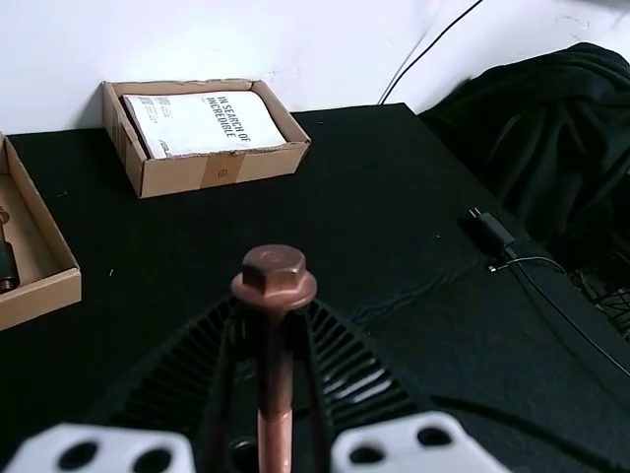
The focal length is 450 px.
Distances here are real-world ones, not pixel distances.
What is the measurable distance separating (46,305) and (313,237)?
0.762ft

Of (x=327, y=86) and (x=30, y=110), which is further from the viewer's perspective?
(x=327, y=86)

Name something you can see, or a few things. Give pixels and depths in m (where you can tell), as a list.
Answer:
- copper bolt (274, 281)
- white booklet (202, 118): 0.420 m

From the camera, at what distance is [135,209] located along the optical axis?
378 mm

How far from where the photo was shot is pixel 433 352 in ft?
1.35

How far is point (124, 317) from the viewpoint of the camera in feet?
1.06

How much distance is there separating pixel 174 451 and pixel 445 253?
1.556 ft

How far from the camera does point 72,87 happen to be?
0.39 metres

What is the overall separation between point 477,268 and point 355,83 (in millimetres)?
272

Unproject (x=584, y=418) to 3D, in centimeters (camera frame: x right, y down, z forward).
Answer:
(27.3, 18.5, 43.9)

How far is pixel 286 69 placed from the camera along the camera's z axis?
19.40 inches

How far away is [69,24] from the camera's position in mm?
349

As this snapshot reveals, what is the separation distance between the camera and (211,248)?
0.39 metres

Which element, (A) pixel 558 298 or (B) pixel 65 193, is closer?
(B) pixel 65 193

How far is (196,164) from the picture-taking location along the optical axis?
0.39 metres

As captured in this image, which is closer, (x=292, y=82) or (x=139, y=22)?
(x=139, y=22)

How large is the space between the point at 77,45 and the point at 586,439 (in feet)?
1.88

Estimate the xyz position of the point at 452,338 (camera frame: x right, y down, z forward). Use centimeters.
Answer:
(14.0, 10.4, 43.0)
